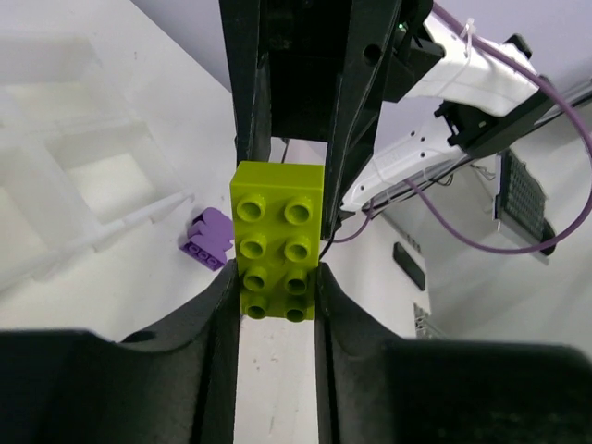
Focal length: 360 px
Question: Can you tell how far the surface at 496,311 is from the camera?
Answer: around 1435mm

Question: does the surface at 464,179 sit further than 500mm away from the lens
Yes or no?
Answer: yes

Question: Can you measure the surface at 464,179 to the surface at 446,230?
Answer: around 300mm

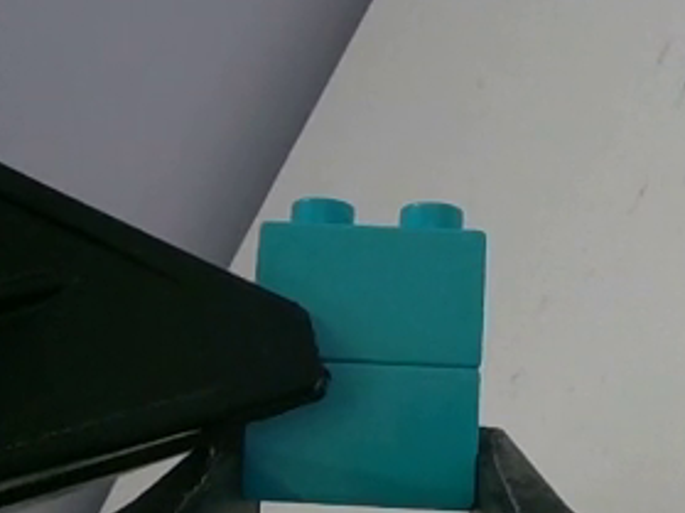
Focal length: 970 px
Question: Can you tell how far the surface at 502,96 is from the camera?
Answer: around 552mm

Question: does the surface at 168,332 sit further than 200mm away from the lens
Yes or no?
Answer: no

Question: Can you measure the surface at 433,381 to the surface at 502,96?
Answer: around 443mm

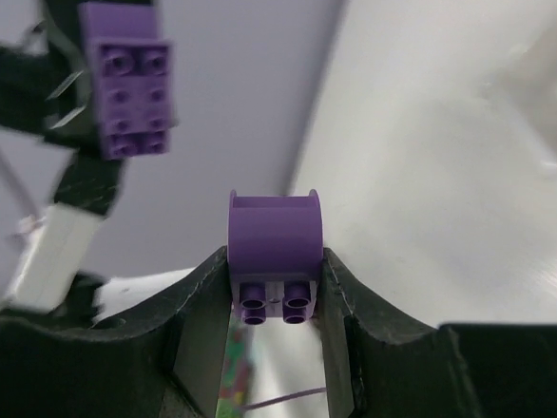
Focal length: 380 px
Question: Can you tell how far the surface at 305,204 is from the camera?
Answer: around 135mm

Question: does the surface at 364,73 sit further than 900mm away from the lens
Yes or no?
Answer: no

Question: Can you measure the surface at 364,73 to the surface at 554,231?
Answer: around 396mm

